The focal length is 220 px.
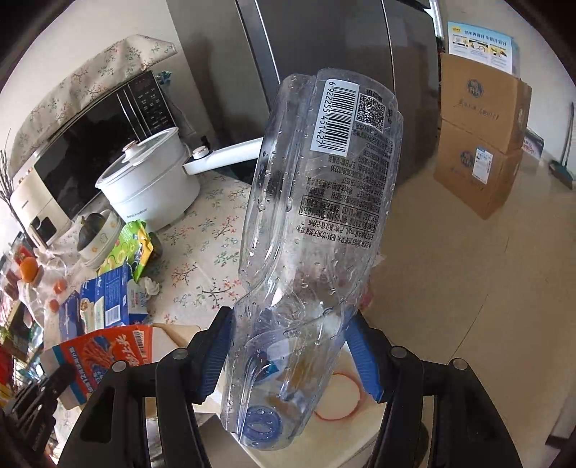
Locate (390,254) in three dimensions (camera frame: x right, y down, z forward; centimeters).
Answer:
(31.0, 0.3, 63.2)

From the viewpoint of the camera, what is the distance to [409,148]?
28.03 inches

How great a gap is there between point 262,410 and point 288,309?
64 mm

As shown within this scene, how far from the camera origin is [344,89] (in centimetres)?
7.5

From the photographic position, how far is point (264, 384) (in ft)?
0.325

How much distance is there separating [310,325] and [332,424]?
6.65 inches

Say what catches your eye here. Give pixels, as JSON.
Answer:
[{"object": "crushed clear water bottle", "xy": [317, 202]}, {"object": "white bin", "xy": [364, 421]}]

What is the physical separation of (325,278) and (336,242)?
0.052ft

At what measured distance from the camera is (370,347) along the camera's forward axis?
0.079 meters

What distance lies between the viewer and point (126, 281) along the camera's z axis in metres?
0.297

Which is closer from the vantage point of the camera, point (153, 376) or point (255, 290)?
point (153, 376)

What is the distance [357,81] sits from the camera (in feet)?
0.243

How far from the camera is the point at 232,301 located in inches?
11.40

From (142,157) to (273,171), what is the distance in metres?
0.368

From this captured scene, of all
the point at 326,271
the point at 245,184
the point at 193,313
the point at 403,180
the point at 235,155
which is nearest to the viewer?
the point at 326,271

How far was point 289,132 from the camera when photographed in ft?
0.284

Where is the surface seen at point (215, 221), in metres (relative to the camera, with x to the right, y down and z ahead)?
(-0.145, -0.061, 0.415)

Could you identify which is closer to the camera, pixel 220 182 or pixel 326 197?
pixel 326 197
